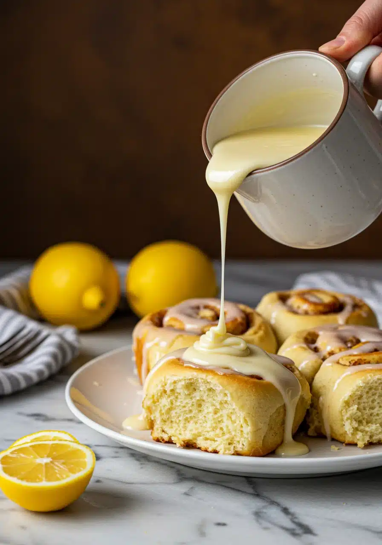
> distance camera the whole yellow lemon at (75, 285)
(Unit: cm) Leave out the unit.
79
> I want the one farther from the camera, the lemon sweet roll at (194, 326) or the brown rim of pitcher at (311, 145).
lemon sweet roll
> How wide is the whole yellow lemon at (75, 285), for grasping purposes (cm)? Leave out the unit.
6
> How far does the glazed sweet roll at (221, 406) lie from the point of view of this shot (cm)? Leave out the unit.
54
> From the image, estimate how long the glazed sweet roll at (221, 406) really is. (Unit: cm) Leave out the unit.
8
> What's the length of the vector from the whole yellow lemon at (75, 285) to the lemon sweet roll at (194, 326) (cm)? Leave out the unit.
17
